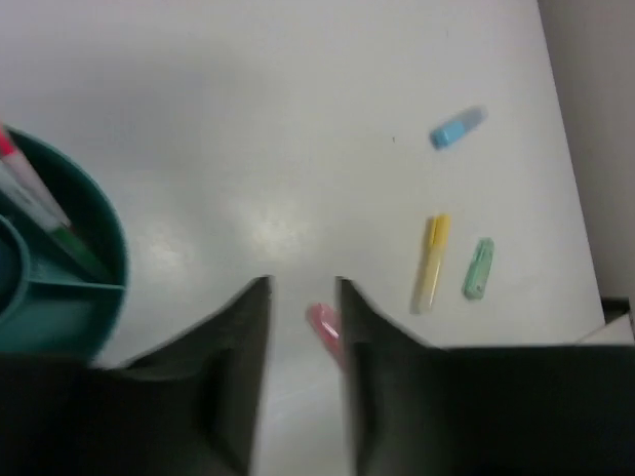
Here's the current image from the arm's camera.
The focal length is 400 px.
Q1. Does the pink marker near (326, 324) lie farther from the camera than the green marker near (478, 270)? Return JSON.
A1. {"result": false}

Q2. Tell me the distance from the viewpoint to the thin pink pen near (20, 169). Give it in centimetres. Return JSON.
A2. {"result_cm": 19.9}

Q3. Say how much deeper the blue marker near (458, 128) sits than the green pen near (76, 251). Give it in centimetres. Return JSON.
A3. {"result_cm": 28.3}

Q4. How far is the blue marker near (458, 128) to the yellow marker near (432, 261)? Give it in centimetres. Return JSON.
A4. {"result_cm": 17.8}

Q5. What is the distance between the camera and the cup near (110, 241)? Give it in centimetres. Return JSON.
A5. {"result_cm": 23.6}

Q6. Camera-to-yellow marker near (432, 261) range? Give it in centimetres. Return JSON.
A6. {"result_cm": 46.6}

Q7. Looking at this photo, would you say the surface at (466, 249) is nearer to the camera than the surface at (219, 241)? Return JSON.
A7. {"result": false}

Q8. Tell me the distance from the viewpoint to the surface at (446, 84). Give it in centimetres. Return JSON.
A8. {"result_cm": 52.8}

